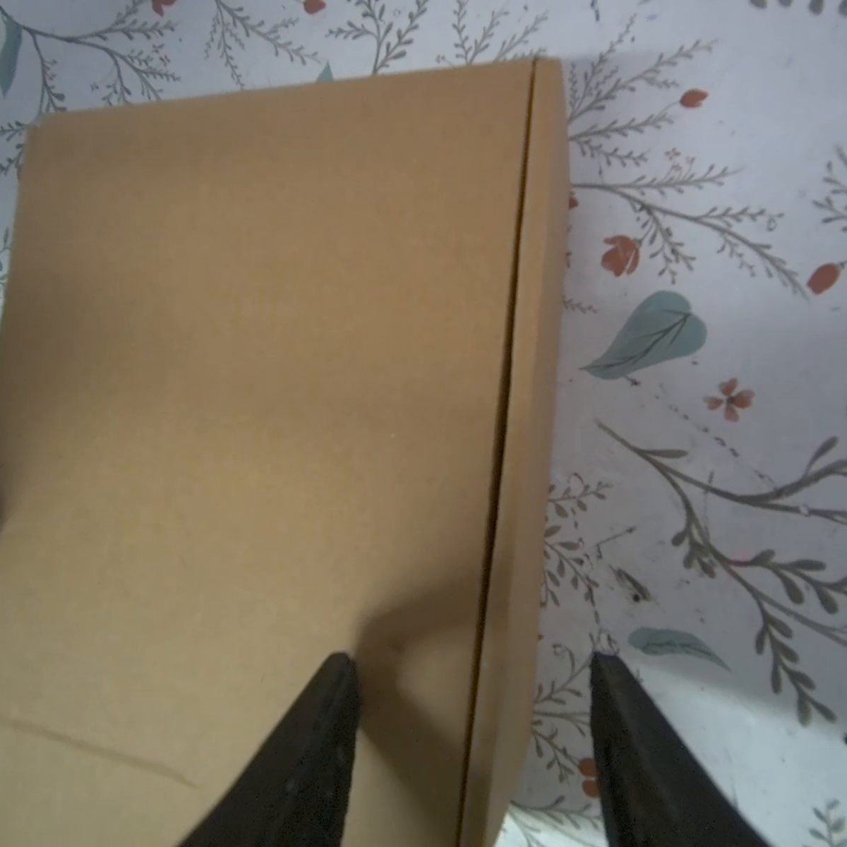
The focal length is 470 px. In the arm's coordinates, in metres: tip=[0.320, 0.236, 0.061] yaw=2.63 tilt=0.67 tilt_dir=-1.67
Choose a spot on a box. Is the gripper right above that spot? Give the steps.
Box: pixel (257, 489)
Going straight down, the gripper lands at: (478, 684)
Error right in the picture ≈ -0.047 m
Error up in the picture ≈ 0.035 m
Picture right, in the arm's axes = (cos(yaw), sin(yaw)) = (cos(2.63), sin(2.63)) = (-0.872, 0.490)
Picture up, in the arm's axes = (-sin(yaw), cos(yaw)) = (-0.490, -0.872)
Move = error right × picture right + error up × picture up = -0.047 × (-0.872, 0.490) + 0.035 × (-0.490, -0.872) = (0.024, -0.054) m
Goal = tip + move = (0.320, 0.236) + (0.024, -0.054) = (0.344, 0.182) m
Length of the move = √(0.024² + (-0.054)²) = 0.059 m
Lined up (within 0.02 m)? 0.059 ≥ 0.02, so no
